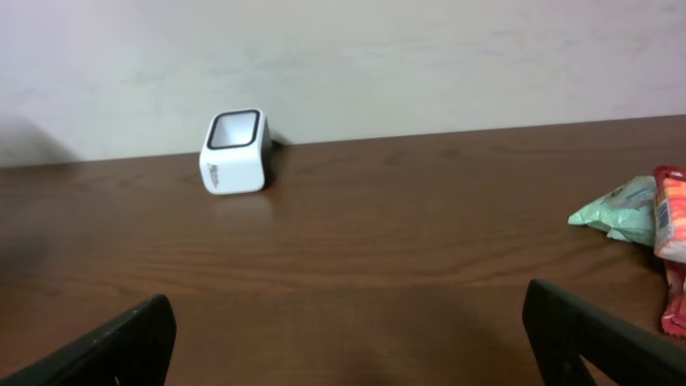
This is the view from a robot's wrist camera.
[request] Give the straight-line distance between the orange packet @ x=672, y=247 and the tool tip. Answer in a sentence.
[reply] Right now, the orange packet @ x=672, y=247 is 30.4 cm from the gripper tips.
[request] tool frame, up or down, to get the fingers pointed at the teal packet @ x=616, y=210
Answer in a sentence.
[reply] In the gripper's own frame, the vertical direction toward the teal packet @ x=616, y=210 is down.
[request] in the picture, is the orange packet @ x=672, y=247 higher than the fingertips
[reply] Yes.
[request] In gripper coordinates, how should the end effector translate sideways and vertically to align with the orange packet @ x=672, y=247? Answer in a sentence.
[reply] To center the orange packet @ x=672, y=247 on the tool axis, the gripper moves 25.3 cm right and 7.7 cm down.
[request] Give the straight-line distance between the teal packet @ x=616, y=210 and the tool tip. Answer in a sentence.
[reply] Right now, the teal packet @ x=616, y=210 is 36.0 cm from the gripper tips.
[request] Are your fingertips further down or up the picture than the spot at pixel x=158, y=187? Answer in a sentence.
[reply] In the picture, the fingertips appear further down.
